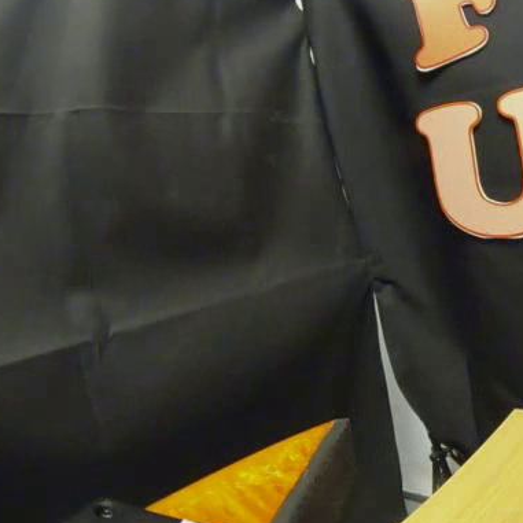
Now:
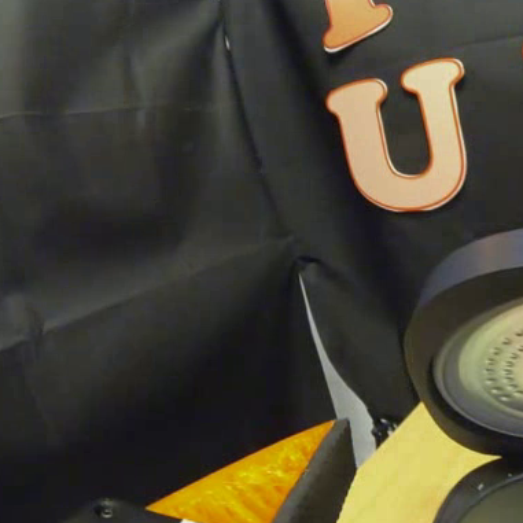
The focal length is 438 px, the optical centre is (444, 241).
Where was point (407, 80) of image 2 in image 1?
[503, 104]
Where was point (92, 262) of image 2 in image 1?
[166, 268]
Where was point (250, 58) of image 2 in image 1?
[334, 72]
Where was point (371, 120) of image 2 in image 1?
[463, 143]
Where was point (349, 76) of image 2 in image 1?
[441, 97]
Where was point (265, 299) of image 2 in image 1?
[339, 319]
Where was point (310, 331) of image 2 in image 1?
[380, 354]
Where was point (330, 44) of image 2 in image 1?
[422, 63]
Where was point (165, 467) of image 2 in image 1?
hidden
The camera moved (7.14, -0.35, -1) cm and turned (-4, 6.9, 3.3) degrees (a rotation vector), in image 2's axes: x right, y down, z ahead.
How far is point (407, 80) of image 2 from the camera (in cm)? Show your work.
Same point in image 1: (503, 104)
Lens distortion: too large to triangulate
Depth by eye ≈ 79.5 cm
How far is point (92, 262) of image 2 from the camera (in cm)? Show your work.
Same point in image 1: (166, 268)
Lens distortion: too large to triangulate
Depth by eye ≈ 55.7 cm
